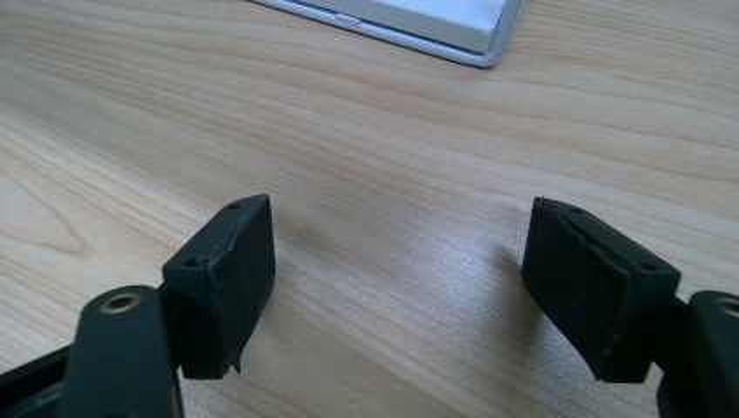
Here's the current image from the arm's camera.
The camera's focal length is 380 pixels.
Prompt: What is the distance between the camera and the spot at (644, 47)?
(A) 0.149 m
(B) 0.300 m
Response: A

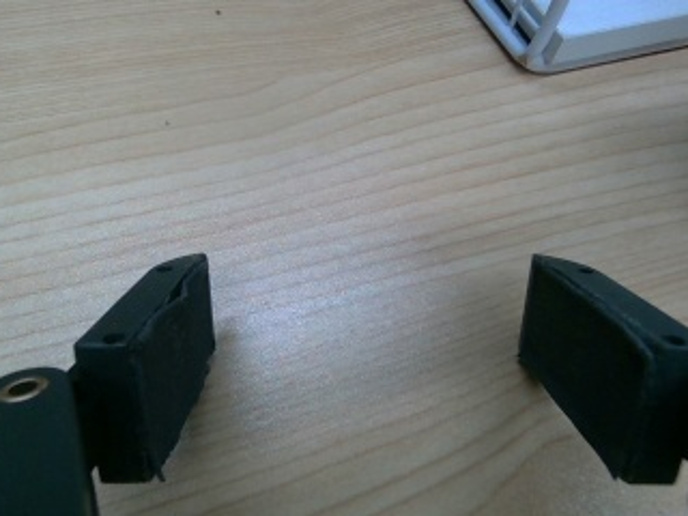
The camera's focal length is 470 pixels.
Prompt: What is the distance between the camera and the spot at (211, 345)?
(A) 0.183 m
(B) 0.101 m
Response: B

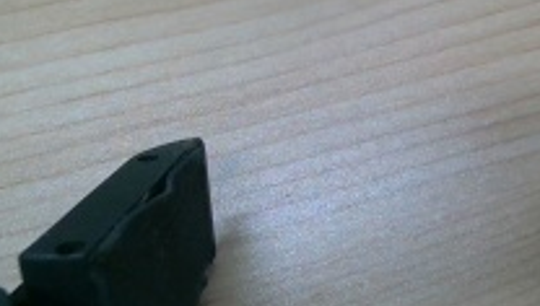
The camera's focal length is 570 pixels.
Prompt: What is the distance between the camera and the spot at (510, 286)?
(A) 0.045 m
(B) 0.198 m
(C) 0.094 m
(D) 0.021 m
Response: C

